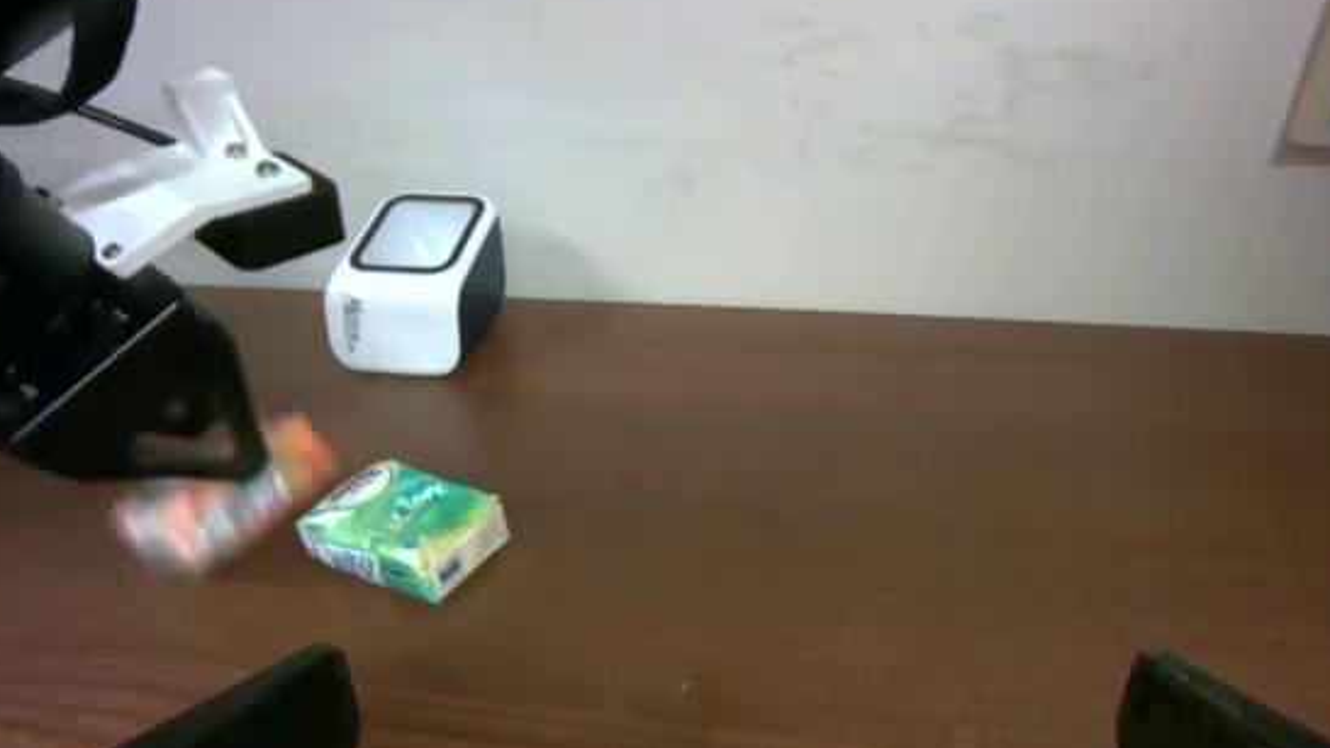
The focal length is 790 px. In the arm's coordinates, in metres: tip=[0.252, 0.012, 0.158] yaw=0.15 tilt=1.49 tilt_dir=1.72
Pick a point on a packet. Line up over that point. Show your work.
Packet: at (193, 522)
Where the gripper would land: below the image
Offset right in the image ≈ -0.233 m
Offset up in the image ≈ 0.203 m
Image right, in the arm's axes = (cos(yaw), sin(yaw)) = (cos(0.15), sin(0.15)) = (0.989, 0.149)
Image up, in the arm's axes = (-sin(yaw), cos(yaw)) = (-0.149, 0.989)
Move = offset right × image right + offset up × image up = -0.233 × (0.989, 0.149) + 0.203 × (-0.149, 0.989) = (-0.261, 0.166) m
Target = tip + move = (0.252, 0.012) + (-0.261, 0.166) = (-0.009, 0.178) m
Distance to move = √((-0.261)² + 0.166²) = 0.309 m
Lined up before the move (within 0.02 m)? 0.309 ≥ 0.02, so no
